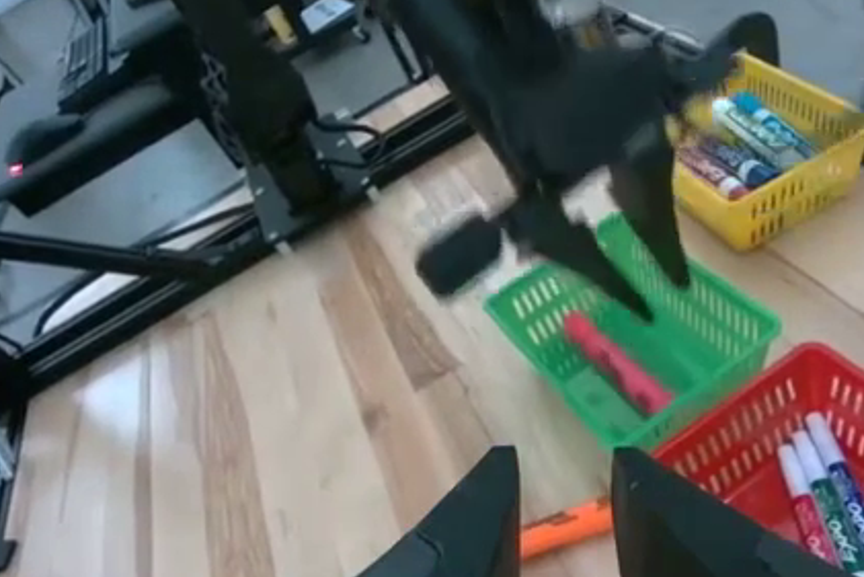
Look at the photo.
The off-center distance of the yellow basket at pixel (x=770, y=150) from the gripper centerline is 179 mm right.
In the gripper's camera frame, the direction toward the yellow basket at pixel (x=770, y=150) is up.
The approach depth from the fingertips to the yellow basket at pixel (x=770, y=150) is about 394 mm.
